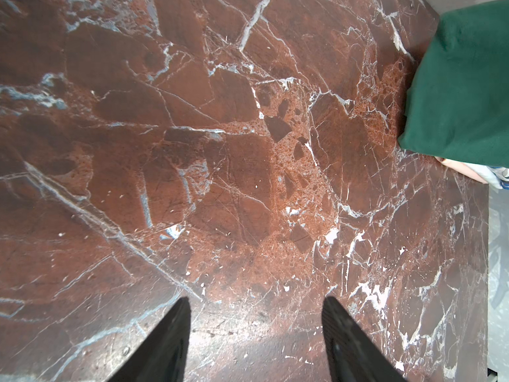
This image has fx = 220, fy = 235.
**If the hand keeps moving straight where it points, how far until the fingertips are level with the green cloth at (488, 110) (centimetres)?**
about 22.9 centimetres

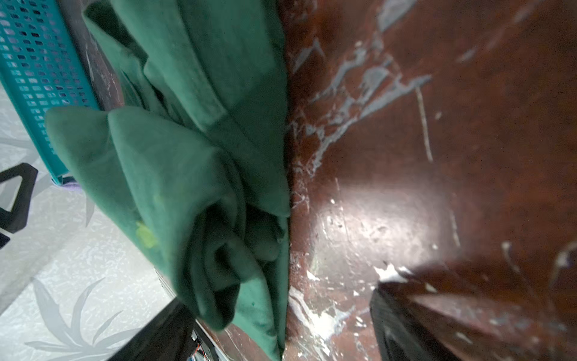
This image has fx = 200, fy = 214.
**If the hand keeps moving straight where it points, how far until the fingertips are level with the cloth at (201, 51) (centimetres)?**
about 2.8 centimetres

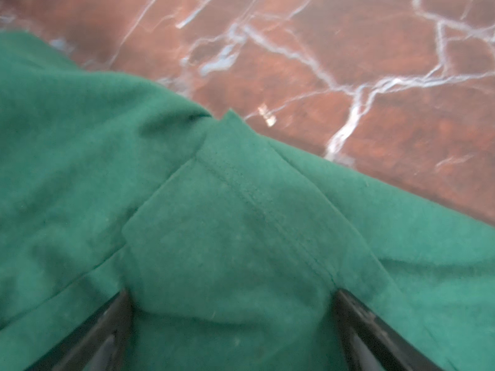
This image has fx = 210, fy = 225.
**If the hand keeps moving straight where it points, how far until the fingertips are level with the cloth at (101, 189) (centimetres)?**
about 2.8 centimetres

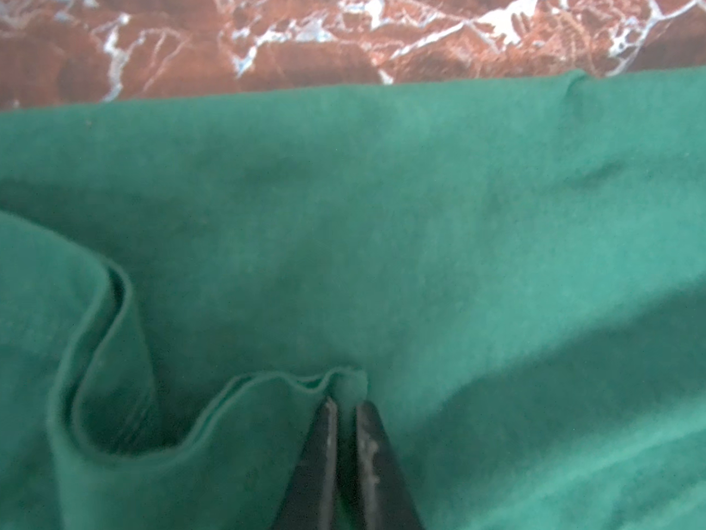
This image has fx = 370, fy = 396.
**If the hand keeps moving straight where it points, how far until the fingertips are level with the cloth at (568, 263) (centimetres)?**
about 2.4 centimetres

